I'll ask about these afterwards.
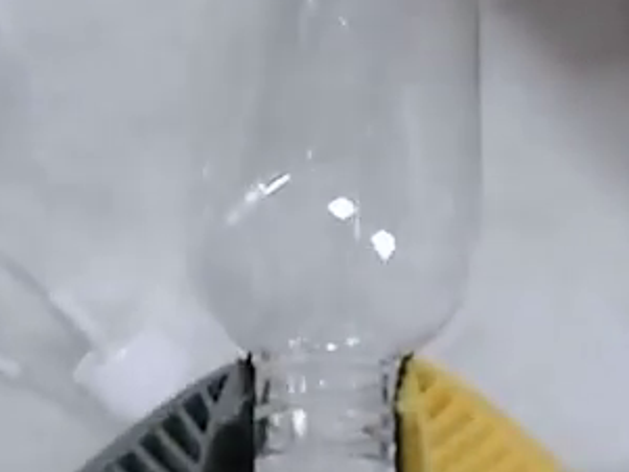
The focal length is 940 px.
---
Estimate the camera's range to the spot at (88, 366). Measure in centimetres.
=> Approx. 23.5 centimetres.
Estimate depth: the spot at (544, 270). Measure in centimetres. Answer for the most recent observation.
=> Approx. 22.1 centimetres.
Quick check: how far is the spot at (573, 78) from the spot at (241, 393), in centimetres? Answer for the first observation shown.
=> Approx. 11.9 centimetres.
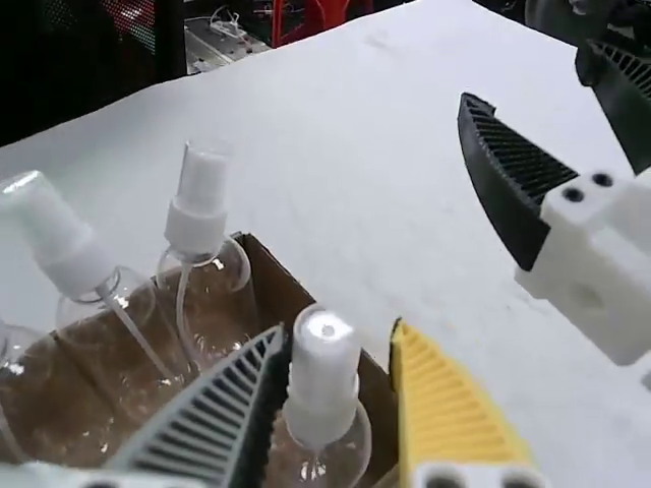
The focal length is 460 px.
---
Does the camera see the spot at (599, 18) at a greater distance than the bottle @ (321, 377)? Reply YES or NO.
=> YES.
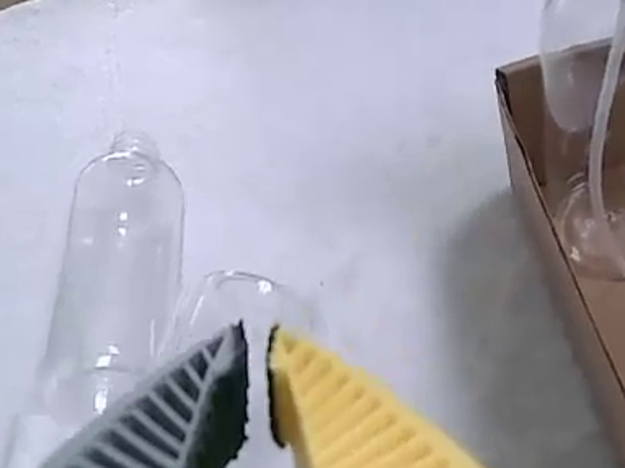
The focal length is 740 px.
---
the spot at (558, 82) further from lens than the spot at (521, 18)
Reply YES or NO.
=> NO.
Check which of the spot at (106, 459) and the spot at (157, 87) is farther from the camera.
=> The spot at (157, 87).
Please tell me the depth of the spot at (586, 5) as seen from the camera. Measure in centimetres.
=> Approx. 16.6 centimetres.
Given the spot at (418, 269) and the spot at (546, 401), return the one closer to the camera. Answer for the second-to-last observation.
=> The spot at (546, 401).
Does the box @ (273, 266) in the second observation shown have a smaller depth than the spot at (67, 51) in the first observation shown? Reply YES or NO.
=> NO.
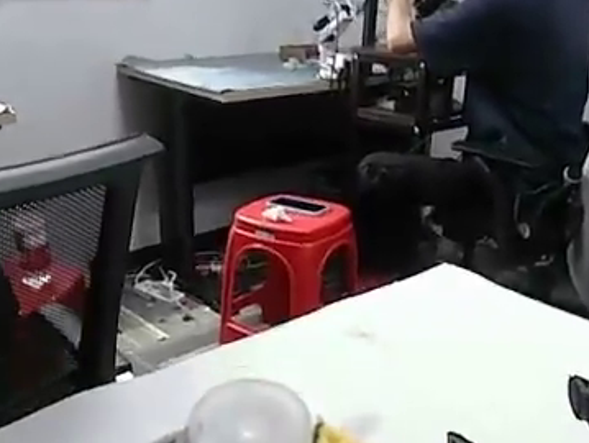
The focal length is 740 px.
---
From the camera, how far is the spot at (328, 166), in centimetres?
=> Approx. 249.9 centimetres.
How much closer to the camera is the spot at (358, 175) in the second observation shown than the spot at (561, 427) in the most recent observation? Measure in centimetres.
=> 16.0 centimetres.
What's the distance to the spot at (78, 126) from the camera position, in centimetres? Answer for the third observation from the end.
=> Approx. 41.0 centimetres.
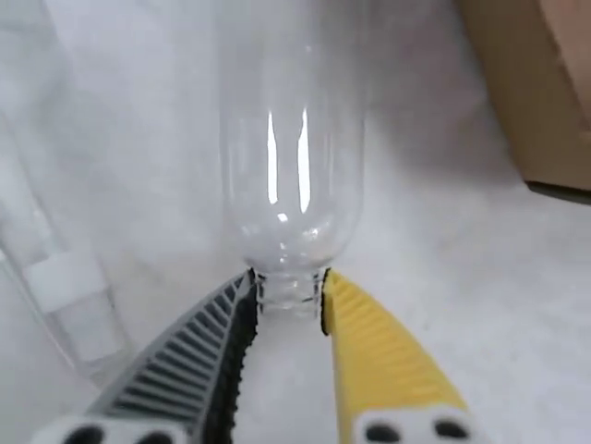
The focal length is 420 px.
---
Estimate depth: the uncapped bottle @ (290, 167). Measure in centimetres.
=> Approx. 14.4 centimetres.
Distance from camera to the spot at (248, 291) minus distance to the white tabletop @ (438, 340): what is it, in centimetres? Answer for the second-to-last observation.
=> Approx. 133.1 centimetres.
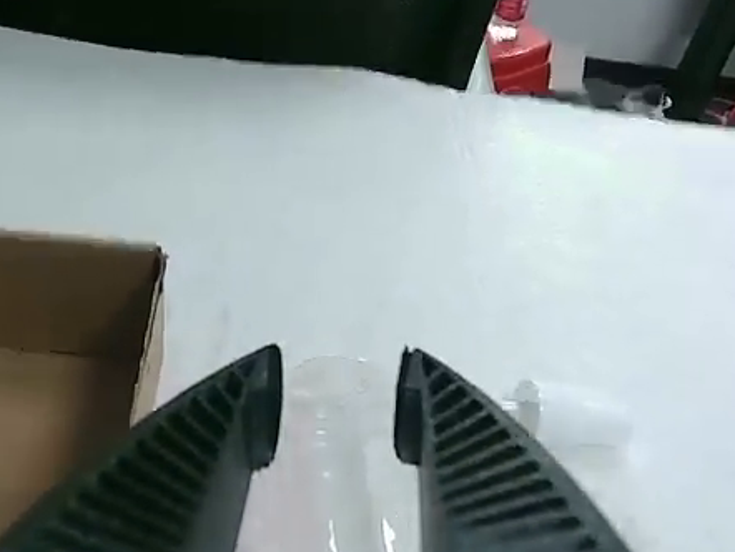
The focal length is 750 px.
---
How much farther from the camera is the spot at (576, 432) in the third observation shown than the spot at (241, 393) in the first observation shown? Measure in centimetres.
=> 7.9 centimetres.
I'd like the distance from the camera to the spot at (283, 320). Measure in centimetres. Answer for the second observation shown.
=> Approx. 28.3 centimetres.
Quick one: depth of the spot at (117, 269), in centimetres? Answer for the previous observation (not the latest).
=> Approx. 15.7 centimetres.
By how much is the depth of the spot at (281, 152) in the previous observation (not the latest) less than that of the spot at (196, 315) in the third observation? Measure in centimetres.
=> 11.6 centimetres.
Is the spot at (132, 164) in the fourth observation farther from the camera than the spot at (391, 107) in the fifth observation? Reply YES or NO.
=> YES.
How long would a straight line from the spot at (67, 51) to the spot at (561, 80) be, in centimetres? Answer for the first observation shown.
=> Approx. 10.8 centimetres.
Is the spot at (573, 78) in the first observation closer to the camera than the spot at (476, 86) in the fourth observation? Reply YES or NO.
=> YES.
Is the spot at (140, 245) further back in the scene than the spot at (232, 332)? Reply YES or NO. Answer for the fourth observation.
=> YES.
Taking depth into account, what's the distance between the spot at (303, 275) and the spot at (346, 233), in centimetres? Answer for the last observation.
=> Approx. 3.8 centimetres.
